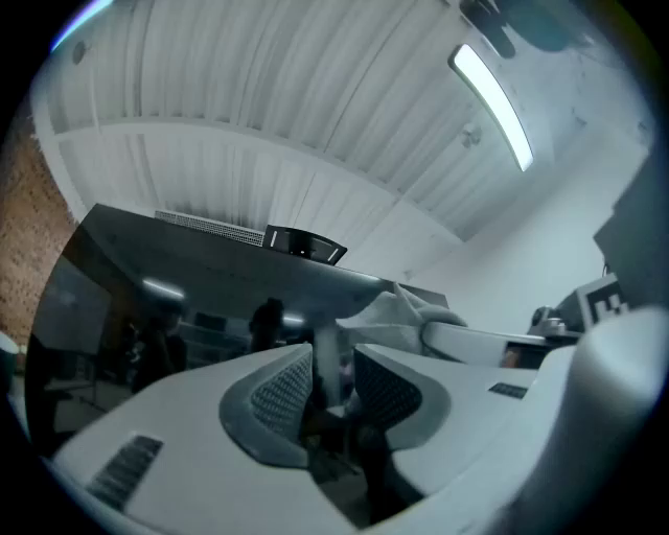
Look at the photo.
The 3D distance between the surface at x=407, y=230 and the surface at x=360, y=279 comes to 6 feet.
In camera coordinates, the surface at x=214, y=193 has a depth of 5 feet.
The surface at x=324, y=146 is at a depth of 4 feet.
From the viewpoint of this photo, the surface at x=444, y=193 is 5 feet away.
